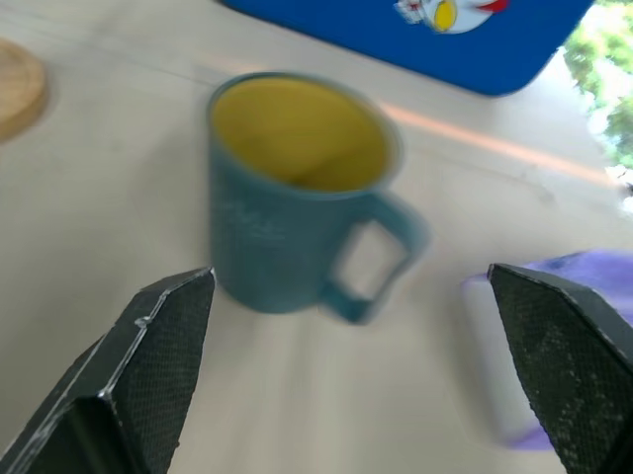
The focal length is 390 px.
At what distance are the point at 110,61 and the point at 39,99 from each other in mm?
69

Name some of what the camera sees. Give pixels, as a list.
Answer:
- dark teal ceramic mug [298,193]

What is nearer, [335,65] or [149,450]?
[149,450]

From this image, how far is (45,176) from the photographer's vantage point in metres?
0.221

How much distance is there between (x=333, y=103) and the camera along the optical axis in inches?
6.99

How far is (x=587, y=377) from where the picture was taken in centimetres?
6.6

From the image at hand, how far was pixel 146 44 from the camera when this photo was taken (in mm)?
316

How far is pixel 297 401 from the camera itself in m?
0.177

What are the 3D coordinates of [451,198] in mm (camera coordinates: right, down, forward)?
(104, -28, 289)

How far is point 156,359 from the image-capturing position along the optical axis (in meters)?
0.068

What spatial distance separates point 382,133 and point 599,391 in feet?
0.416

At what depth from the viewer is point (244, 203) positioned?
5.57 inches

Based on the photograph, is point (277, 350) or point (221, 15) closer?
point (277, 350)

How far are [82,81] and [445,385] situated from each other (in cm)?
30.7

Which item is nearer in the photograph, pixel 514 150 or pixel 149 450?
pixel 149 450

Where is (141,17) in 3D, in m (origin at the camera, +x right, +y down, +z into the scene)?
(-0.147, -0.191, 0.335)

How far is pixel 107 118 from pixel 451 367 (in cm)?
26.3

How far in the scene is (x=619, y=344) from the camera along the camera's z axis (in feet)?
0.201
